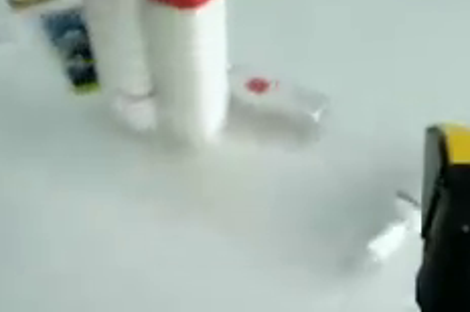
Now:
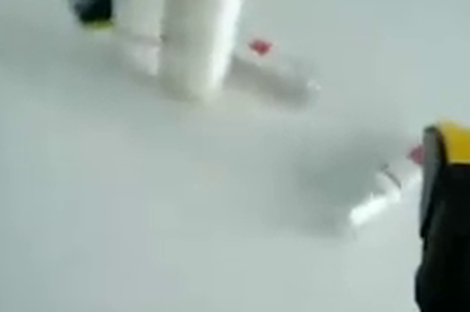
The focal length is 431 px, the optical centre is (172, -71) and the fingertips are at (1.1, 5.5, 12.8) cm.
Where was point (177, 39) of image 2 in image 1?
[162, 91]
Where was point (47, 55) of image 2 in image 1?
[43, 124]
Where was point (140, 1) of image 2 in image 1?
[121, 57]
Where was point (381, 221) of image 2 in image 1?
[400, 251]
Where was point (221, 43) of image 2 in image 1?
[211, 89]
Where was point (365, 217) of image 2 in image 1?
[383, 250]
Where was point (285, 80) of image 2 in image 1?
[290, 116]
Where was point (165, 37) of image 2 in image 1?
[153, 91]
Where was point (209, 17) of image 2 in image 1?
[188, 64]
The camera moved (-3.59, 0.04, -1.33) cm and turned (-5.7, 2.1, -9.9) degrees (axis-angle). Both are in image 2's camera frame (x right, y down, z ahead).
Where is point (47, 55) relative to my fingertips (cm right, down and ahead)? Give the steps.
Same point in image 1: (43, 124)
Lens distortion: too large to triangulate
Estimated depth: about 32.6 cm
Right of the camera: about -10.1 cm
Down from the camera: about 10.1 cm
From the fingertips = (right, down, depth) - fingertips = (-10.1, 10.1, 32.6) - (1.1, 5.5, 12.8) = (-11.2, 4.6, 19.8) cm
Would closing now pinch that exact spot? no
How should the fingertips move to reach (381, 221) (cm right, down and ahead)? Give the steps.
Same point in image 1: (400, 251)
Lens distortion: too large to triangulate
Estimated depth: about 20.1 cm
Right of the camera: about 13.1 cm
Down from the camera: about 18.4 cm
From the fingertips = (right, down, depth) - fingertips = (13.1, 18.4, 20.1) - (1.1, 5.5, 12.8) = (12.0, 12.9, 7.3) cm
Would closing now pinch that exact spot? no
